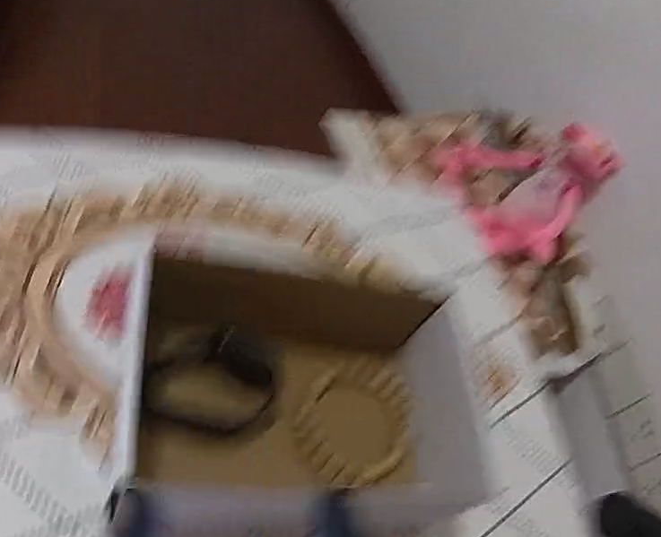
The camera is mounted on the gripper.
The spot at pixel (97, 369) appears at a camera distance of 276 mm.
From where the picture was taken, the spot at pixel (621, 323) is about 787 mm away.
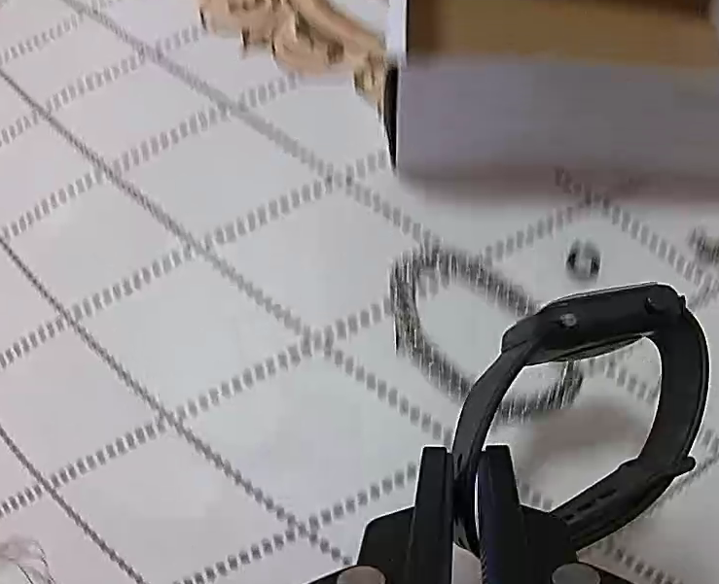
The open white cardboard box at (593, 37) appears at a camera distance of 263 mm.
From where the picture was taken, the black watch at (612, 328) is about 129 mm away.
